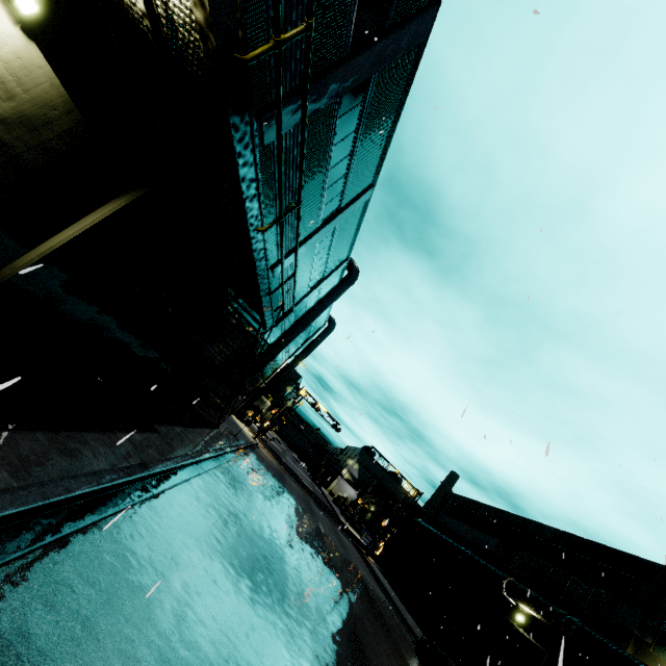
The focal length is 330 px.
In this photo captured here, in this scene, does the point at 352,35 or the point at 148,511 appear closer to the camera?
the point at 148,511

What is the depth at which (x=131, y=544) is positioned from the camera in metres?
5.47

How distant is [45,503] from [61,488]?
0.48 m

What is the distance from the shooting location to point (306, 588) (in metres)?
11.1

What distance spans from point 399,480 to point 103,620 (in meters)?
37.6

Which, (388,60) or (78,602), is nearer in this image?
(78,602)

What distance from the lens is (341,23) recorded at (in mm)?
8289

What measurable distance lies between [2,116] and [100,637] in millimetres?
6924

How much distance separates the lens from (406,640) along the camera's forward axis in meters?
17.8

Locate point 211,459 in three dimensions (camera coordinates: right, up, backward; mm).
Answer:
(-5177, -5399, -14219)

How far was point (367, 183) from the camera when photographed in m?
17.7

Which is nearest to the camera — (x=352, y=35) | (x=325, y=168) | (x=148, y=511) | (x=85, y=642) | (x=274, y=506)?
(x=85, y=642)

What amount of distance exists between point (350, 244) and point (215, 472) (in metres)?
16.8

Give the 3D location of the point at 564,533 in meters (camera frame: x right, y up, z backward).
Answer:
(15.07, -13.04, -21.67)

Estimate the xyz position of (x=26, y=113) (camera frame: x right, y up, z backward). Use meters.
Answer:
(-4.55, 3.25, -4.94)

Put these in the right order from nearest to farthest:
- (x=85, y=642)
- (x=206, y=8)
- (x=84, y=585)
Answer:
(x=206, y=8), (x=85, y=642), (x=84, y=585)

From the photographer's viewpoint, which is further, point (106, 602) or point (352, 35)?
point (352, 35)

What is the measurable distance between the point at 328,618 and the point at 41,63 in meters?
14.5

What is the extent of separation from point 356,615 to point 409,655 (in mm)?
5030

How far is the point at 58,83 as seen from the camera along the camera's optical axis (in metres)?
4.97

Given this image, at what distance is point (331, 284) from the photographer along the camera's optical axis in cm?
2847

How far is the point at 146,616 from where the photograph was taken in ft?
14.8

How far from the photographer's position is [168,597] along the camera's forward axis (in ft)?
16.9
